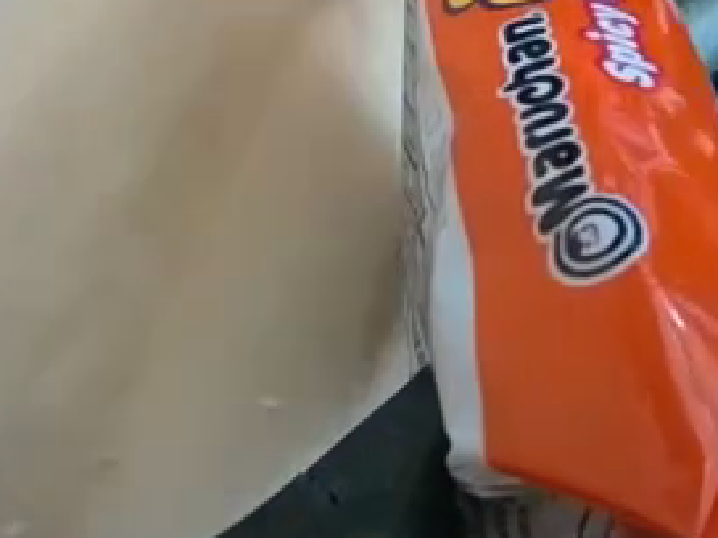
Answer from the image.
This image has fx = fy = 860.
> Distance from camera to pixel column 304, row 365: does it exceed 9in?
No.
> Tell me how far into the scene pixel column 558, row 526 sits, measured from the camera. Roughly is fine.
3in from the camera.
> Give me the range from the camera to pixel column 452, row 90. Roughly is fine.
4in.
> What's the depth of pixel column 40, row 323 in this frame? Roughly is fine.
Pixel column 40, row 323 sits about 5in away.
> What's the distance between pixel column 452, row 90 and pixel column 238, row 286? Roughly is fine.
Roughly 3in in a straight line.
> What depth does the camera see pixel column 238, row 286 at? Roughly is fine.
Pixel column 238, row 286 sits about 6in away.
> How far is it from pixel column 658, row 449 over to pixel column 40, row 323? Roughly is fine.
Roughly 3in in a straight line.
